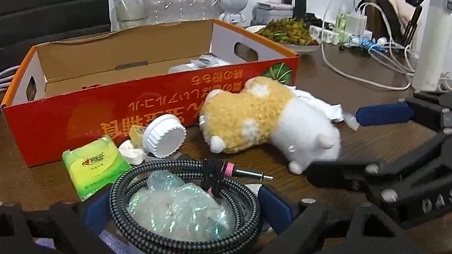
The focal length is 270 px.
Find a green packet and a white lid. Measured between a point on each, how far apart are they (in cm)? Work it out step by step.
Green packet: pixel (93, 166), depth ≈ 21.3 cm
White lid: pixel (164, 135), depth ≈ 23.1 cm
Difference across the image ≈ 6.5 cm
Depth difference = 23.1 − 21.3 = 1.8 cm
Total distance = √(difference across the image² + depth difference²) = √(6.5² + 1.8²) = 6.7 cm
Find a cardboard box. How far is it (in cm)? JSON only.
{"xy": [75, 92], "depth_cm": 21.2}
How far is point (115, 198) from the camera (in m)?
0.13
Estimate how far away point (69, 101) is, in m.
0.21
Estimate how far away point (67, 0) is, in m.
0.46
